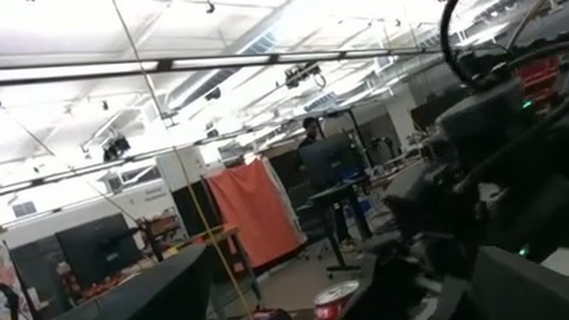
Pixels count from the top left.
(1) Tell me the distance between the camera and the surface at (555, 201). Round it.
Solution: 29 centimetres.
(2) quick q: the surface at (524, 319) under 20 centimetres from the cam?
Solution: Yes.
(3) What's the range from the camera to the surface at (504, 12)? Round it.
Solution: 479 centimetres.
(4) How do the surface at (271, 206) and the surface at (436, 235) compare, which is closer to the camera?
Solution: The surface at (436, 235).
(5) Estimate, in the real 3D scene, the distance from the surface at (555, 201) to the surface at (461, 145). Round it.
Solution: 7 centimetres.
